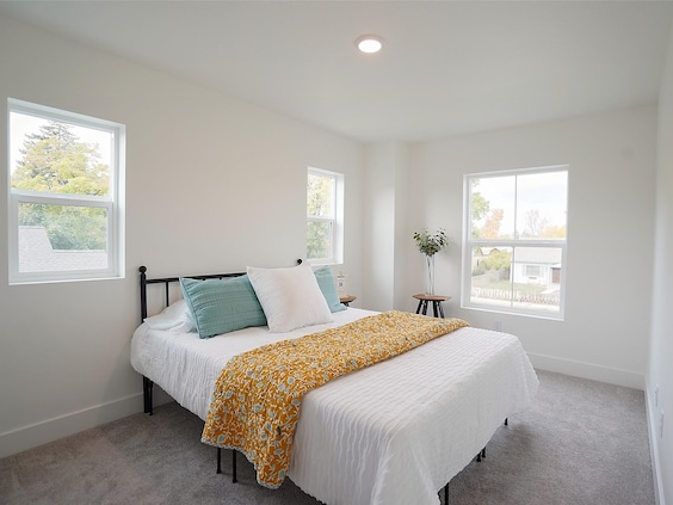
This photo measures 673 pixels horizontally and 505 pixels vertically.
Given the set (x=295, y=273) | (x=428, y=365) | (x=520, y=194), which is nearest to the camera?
(x=428, y=365)

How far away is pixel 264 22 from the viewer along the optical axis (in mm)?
2161

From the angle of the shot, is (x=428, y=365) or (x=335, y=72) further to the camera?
(x=335, y=72)

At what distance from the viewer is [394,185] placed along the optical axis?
15.0ft

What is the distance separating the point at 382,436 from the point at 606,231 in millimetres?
3297

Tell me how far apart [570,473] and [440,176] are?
10.7 ft

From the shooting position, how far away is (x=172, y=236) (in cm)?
295

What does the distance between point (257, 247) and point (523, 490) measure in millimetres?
2734

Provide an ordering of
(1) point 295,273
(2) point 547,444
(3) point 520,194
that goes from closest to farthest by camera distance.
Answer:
(2) point 547,444
(1) point 295,273
(3) point 520,194

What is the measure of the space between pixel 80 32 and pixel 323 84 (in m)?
1.60

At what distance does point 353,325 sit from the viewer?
106 inches

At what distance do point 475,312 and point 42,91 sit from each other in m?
4.23

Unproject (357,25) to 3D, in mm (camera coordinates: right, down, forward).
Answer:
(124, -1319, 2157)

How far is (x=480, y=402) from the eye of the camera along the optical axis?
185 centimetres

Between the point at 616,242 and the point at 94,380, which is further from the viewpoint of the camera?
the point at 616,242

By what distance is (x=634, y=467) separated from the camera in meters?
2.09

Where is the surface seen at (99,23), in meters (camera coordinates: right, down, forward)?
(-1.39, -1.35, 2.25)

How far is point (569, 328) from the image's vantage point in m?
3.63

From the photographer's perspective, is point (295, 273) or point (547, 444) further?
point (295, 273)

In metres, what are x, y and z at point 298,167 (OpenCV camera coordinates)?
(-0.39, -0.90, 3.97)

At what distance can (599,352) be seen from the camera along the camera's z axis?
3.46m

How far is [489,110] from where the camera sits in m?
3.42

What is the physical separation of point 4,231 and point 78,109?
88 centimetres
